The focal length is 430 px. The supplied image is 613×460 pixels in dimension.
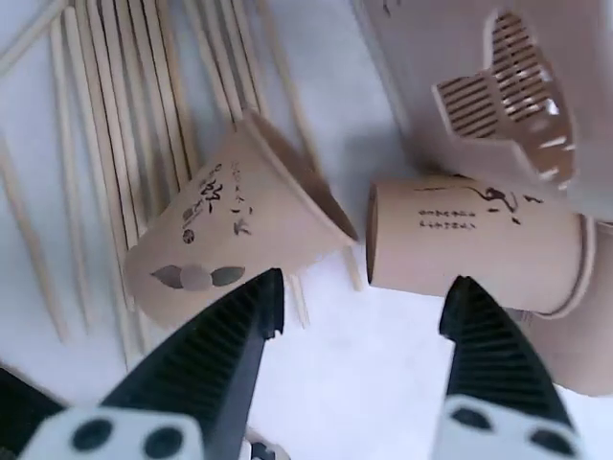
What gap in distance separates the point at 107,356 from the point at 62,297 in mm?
40

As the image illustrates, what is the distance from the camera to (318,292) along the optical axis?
246 mm

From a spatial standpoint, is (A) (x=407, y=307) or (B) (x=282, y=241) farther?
(A) (x=407, y=307)

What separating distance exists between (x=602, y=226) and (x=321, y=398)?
0.568ft

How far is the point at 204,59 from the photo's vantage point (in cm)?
21.9

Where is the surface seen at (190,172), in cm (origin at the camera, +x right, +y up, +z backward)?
(-5.8, 2.7, -22.7)

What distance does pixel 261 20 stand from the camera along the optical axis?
8.60 inches

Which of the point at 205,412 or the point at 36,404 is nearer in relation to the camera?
the point at 205,412

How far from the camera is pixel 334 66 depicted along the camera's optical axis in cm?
22.5

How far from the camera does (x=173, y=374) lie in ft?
0.30

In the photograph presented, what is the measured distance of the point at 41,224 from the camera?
0.23 m

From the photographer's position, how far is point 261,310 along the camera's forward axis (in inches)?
4.54

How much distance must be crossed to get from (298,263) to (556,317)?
0.12m

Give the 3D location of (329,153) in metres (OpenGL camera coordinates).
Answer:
(0.015, 0.037, -0.231)

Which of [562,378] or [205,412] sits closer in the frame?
[205,412]

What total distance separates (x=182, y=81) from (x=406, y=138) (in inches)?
4.69

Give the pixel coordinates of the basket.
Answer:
(507, 95)

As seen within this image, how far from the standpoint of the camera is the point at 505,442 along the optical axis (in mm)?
73
